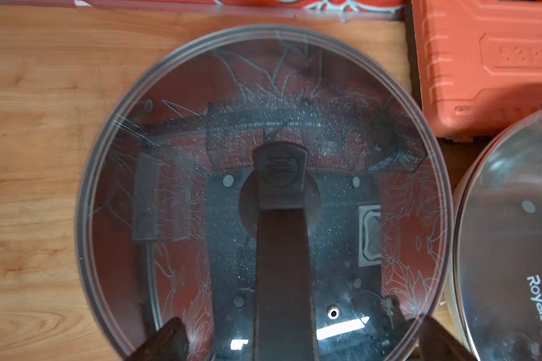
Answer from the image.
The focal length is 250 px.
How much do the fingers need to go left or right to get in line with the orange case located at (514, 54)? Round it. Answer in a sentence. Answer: To be in line with the orange case located at (514, 54), the fingertips should slide 10 in to the right.
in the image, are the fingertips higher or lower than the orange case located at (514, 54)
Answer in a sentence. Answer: The fingertips are lower in the image.
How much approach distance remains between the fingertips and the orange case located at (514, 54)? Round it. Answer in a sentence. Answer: In the gripper's forward direction, the gap from the tips to the orange case located at (514, 54) measures 11 in.
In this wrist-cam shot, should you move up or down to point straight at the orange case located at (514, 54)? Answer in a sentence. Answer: Per the wrist feed, pointing the jaws at the orange case located at (514, 54) needs a move up.
